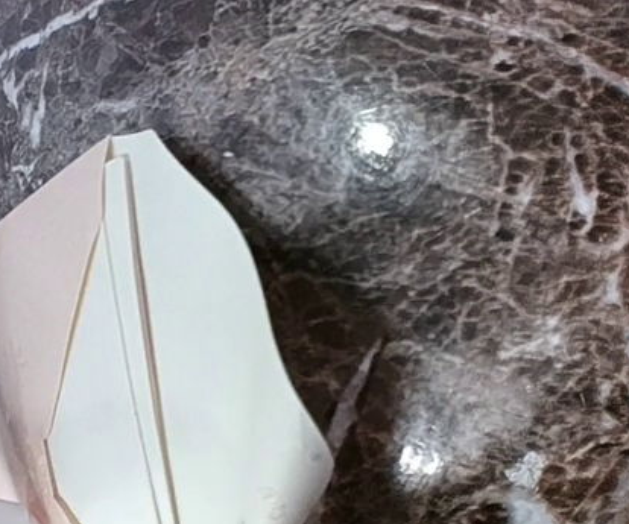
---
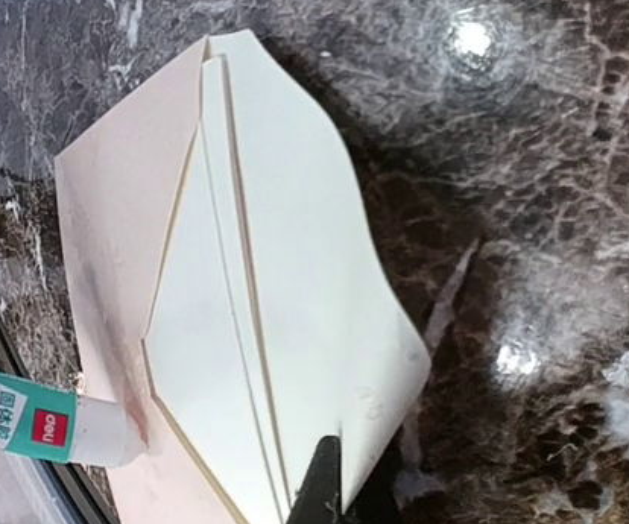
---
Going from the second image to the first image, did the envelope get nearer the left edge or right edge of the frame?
Left edge.

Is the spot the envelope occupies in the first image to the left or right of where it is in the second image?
Left.

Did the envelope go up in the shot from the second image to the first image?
No.

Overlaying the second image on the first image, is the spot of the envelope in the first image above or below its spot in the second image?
Below.

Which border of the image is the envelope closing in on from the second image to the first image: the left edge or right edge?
Left edge.

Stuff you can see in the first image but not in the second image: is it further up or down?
Up.

